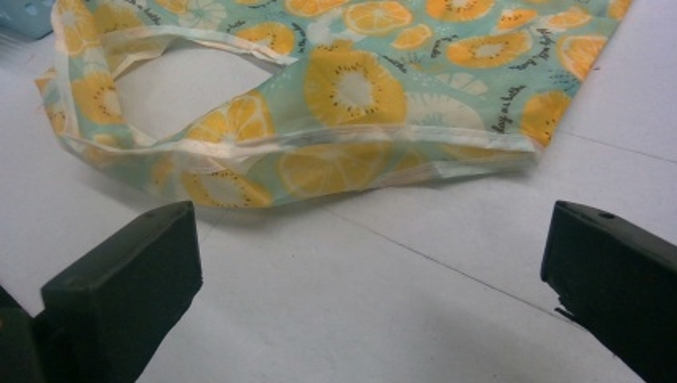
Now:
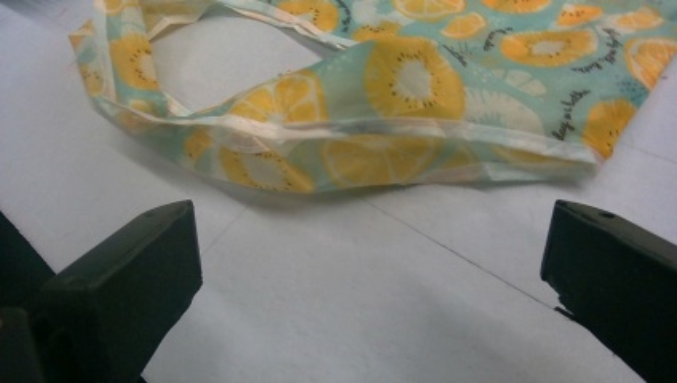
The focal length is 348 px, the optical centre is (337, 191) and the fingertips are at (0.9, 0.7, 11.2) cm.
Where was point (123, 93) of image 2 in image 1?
[87, 129]
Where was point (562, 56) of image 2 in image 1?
[501, 57]
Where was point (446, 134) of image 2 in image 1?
[391, 138]
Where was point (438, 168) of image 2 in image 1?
[391, 171]
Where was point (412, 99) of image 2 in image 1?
[354, 108]
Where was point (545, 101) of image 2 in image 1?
[486, 98]
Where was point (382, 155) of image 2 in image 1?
[335, 164]
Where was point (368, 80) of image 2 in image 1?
[308, 94]
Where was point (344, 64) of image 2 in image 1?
[284, 81]
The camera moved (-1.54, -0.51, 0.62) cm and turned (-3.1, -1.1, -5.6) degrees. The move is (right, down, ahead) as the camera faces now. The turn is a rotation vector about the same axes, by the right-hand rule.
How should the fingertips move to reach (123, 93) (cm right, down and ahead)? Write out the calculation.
Same point in image 1: (87, 129)
Lens distortion: small
Corrected for the turn = (87, 129) rotated by (3.1, 1.1, 5.6) degrees = (102, 86)
Shift in x = 102 − 123 = -21 px
Pixels from centre = 102 − 337 = -235 px
Depth = (focal length × move right − pixels from centre × move ahead) / shift = (348 × (-1.54) − (-235) × 0.62) / (-21) = (-535.92 − (-145.7)) / (-21) = -390.22 / (-21) = 18.6 cm
Right of the camera ≈ -11.6 cm
Down from the camera ≈ -5.3 cm
From the fingertips = (right, down, depth) − fingertips = (-11.6, -5.3, 18.6) − (0.9, 0.7, 11.2) = (-12.5, -6.0, 7.4) cm
If I closed now, would that point be between the fingertips? no
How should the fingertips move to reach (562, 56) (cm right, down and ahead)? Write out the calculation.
Same point in image 1: (501, 57)
Lens distortion: small
Corrected for the turn = (501, 57) rotated by (3.1, 1.1, 5.6) degrees = (527, 51)
Shift in x = 527 − 562 = -35 px
Pixels from centre = 527 − 337 = 190 px
Depth = (focal length × move right − pixels from centre × move ahead) / shift = (348 × (-1.54) − 190 × 0.62) / (-35) = (-535.92 − 117.8) / (-35) = -653.72 / (-35) = 18.7 cm
Right of the camera = (x − centre x) × depth / focal length = (562 − 337) × 18.7 / 348 = 12.1 cm
Down from the camera = (y − centre y) × depth / focal length = (56 − 191) × 18.7 / 348 = -7.3 cm
From the fingertips = (right, down, depth) − fingertips = (12.1, -7.3, 18.7) − (0.9, 0.7, 11.2) = (11.2, -8.0, 7.5) cm
If I closed now, would that point be between the fingertips? no
